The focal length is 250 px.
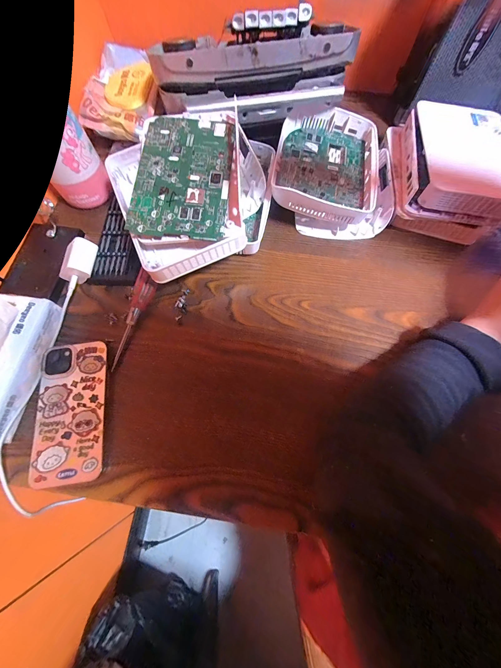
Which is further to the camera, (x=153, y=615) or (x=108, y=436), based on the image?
(x=153, y=615)

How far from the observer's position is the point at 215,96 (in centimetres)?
34.6

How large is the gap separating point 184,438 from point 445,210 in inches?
16.04

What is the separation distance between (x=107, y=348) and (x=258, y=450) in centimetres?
20.9

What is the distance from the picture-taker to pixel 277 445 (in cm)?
27.2

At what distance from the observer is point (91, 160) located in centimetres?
32.4

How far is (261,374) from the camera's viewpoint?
0.961 feet

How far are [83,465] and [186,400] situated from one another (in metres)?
0.115

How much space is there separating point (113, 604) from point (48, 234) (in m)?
0.816

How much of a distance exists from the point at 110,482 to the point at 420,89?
0.662 m

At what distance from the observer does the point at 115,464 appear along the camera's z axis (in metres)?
0.256

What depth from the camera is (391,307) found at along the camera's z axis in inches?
12.46

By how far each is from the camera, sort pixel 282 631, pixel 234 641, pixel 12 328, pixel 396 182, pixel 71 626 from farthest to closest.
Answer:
pixel 282 631
pixel 234 641
pixel 71 626
pixel 396 182
pixel 12 328

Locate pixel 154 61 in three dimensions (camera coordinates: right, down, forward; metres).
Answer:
(-0.122, -0.347, 0.318)

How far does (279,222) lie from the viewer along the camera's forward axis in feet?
1.185

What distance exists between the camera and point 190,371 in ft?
0.960

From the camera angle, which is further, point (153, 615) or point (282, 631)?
point (282, 631)

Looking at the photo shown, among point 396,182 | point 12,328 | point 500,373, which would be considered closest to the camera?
point 500,373

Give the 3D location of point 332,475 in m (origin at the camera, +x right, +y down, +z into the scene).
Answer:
(0.085, 0.146, 0.258)

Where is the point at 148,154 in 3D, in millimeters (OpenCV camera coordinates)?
(-118, -208, 289)

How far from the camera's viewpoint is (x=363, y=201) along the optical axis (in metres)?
0.332

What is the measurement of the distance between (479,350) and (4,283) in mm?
535
